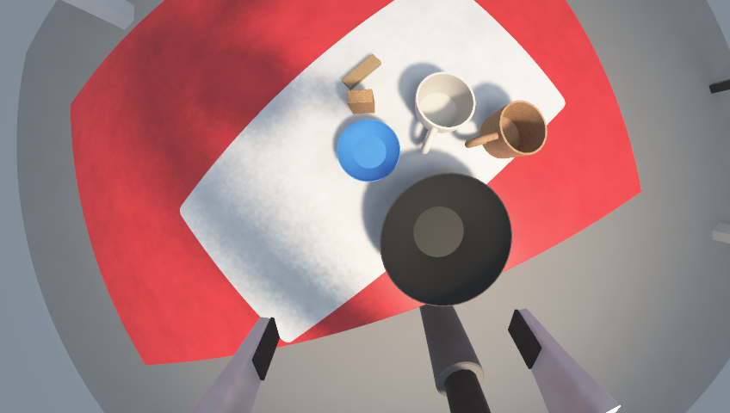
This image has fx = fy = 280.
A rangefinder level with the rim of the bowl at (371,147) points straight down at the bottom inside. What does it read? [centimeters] 2.2
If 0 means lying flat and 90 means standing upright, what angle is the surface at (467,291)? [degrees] 68
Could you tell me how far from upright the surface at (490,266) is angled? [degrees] 26
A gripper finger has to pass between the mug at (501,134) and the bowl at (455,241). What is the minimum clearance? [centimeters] 4.4
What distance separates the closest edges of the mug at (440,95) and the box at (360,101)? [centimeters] 5.5
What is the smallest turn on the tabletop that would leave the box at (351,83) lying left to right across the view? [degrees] 42
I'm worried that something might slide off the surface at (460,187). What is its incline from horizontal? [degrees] 59
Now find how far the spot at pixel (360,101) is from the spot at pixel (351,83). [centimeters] 6.6
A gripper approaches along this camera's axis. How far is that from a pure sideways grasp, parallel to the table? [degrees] 83
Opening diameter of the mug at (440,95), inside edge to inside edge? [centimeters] 7.2
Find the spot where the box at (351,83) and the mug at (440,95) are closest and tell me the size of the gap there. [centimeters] 7.7
